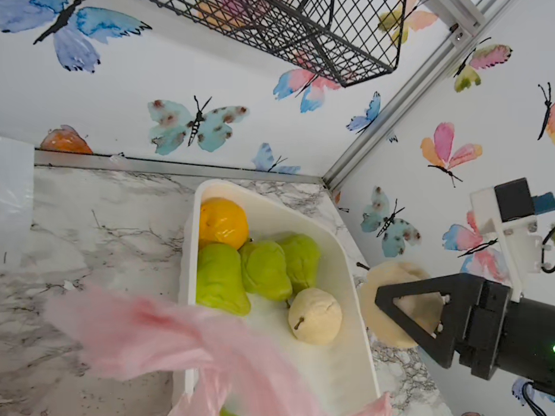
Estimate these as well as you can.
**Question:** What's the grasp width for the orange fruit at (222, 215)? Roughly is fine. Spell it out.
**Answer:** fifty-seven millimetres

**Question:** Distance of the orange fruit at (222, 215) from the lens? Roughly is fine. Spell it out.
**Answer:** four hundred ninety-two millimetres

